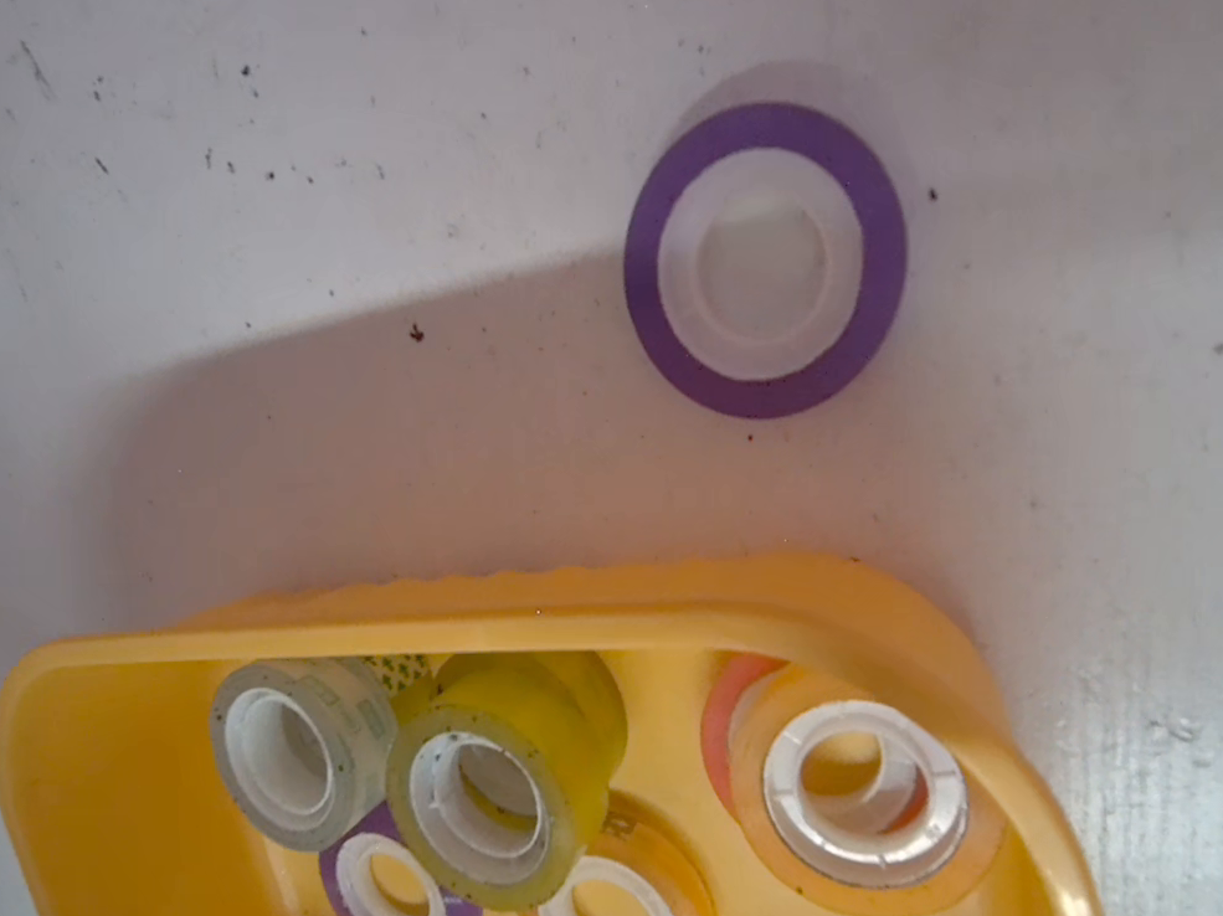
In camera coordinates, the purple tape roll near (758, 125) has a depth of 15 centimeters.
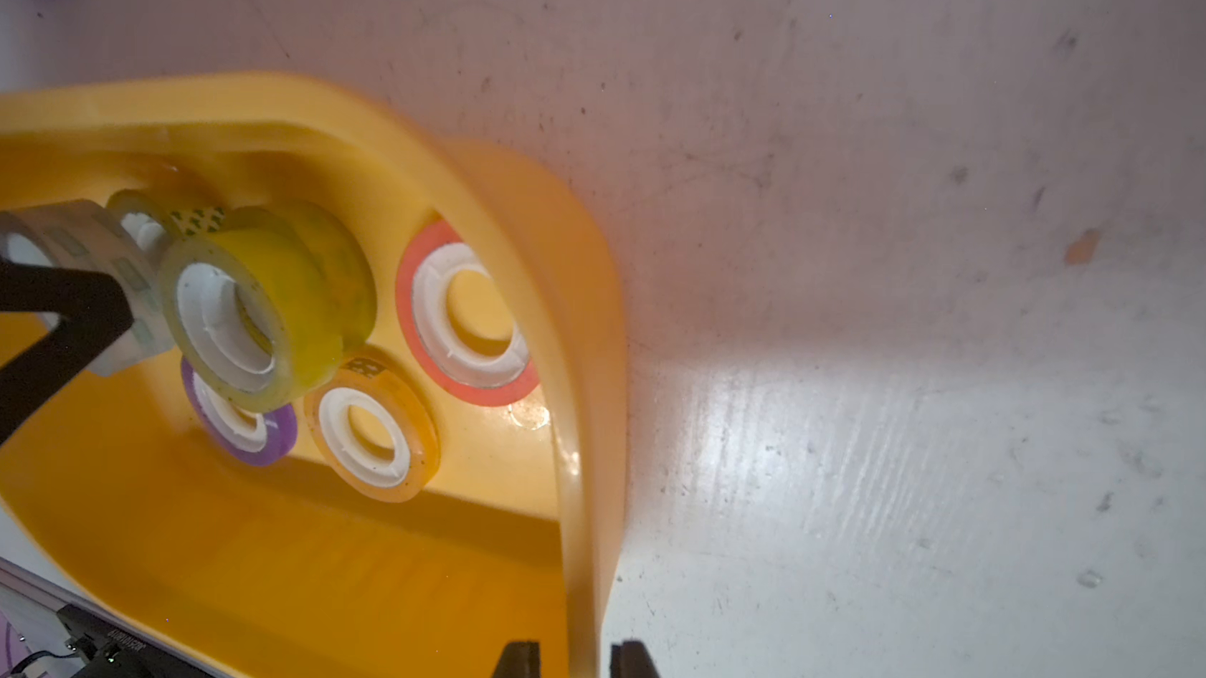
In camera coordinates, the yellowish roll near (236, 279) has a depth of 14 centimeters.
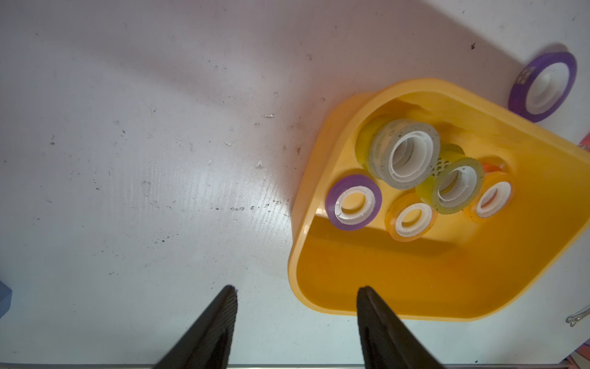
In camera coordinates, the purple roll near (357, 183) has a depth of 18 centimeters.
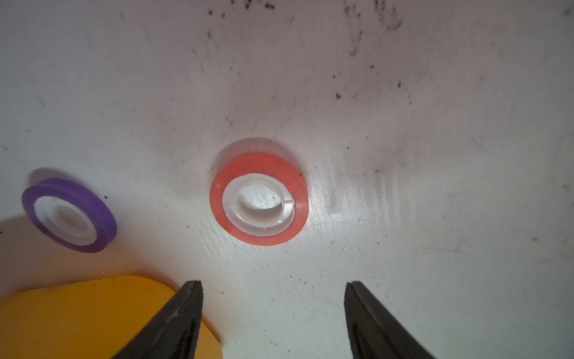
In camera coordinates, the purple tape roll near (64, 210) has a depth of 14 centimeters.
